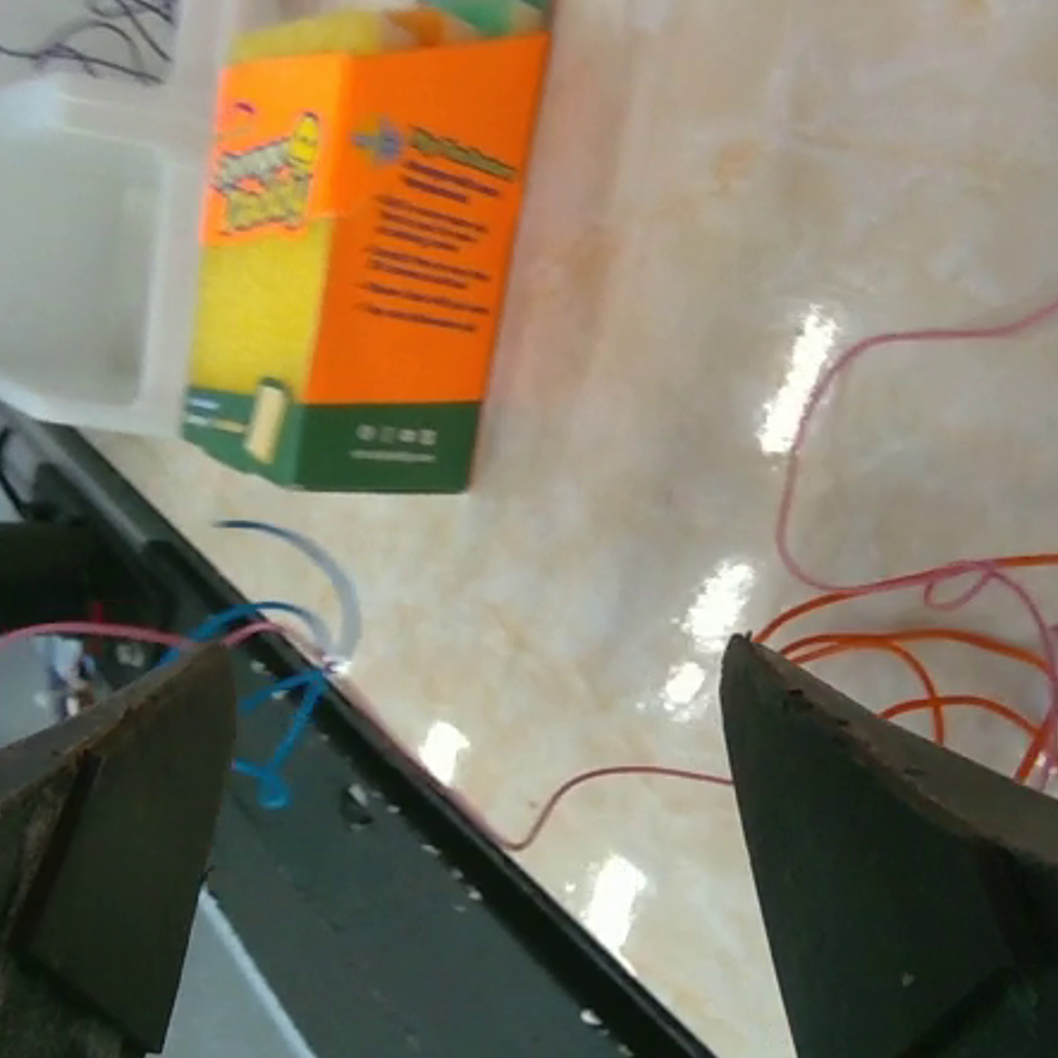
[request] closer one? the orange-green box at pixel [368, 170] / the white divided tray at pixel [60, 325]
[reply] The orange-green box, it seems.
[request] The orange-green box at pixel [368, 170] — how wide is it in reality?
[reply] About 9.3 cm, judging by the image.
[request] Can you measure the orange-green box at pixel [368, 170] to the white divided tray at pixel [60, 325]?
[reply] 30.4 cm or so.
